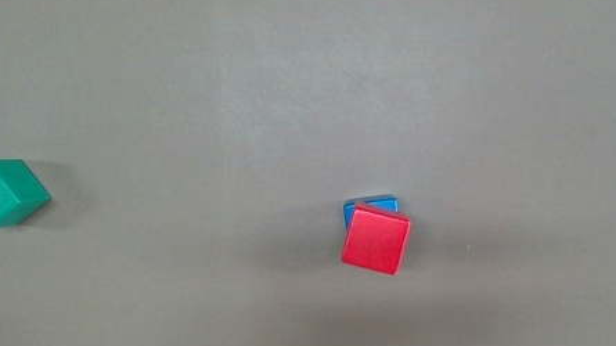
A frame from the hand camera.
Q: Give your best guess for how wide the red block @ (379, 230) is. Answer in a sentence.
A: The real-world width of the red block @ (379, 230) is close to 0.050 meters.
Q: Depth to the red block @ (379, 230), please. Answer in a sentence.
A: Along the camera's viewing axis, the red block @ (379, 230) is 0.450 meters out.
